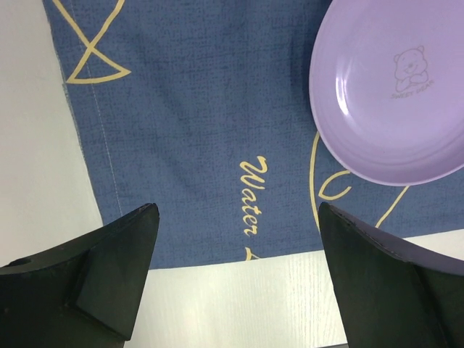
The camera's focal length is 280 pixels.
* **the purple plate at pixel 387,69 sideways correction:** Right: 0.130m.
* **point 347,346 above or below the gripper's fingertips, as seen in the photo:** Below.
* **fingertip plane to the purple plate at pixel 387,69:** 0.148m.
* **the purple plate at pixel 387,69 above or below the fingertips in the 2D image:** Above.
